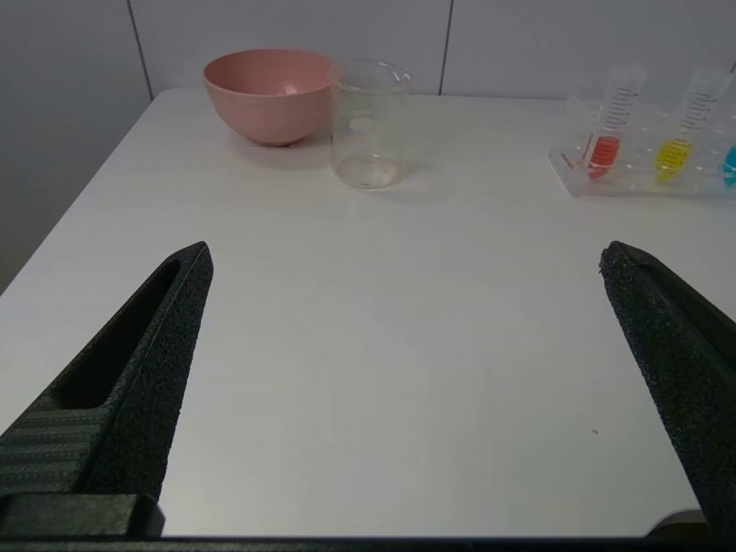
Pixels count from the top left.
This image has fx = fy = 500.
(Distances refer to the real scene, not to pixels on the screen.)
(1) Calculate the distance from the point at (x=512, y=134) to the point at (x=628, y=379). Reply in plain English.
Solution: Straight-line distance, the point at (x=512, y=134) to the point at (x=628, y=379): 34.5 cm.
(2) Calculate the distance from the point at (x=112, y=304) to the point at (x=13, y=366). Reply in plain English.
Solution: Straight-line distance, the point at (x=112, y=304) to the point at (x=13, y=366): 7.3 cm.
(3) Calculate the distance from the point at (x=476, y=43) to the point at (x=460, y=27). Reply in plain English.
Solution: Straight-line distance, the point at (x=476, y=43) to the point at (x=460, y=27): 3.1 cm.
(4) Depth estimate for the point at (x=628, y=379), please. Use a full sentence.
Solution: The point at (x=628, y=379) lies at roughly 33.5 cm from the camera.
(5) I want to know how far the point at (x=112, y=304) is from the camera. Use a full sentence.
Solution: Measured from the camera, the point at (x=112, y=304) is 37.0 cm away.
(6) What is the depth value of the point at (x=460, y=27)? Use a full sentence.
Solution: From the lens, the point at (x=460, y=27) is about 63.3 cm away.
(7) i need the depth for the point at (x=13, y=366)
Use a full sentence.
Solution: From the lens, the point at (x=13, y=366) is about 32.7 cm away.
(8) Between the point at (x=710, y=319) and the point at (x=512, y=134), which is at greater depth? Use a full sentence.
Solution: In this photo, of the point at (x=710, y=319) and the point at (x=512, y=134), the more distant one is the point at (x=512, y=134).
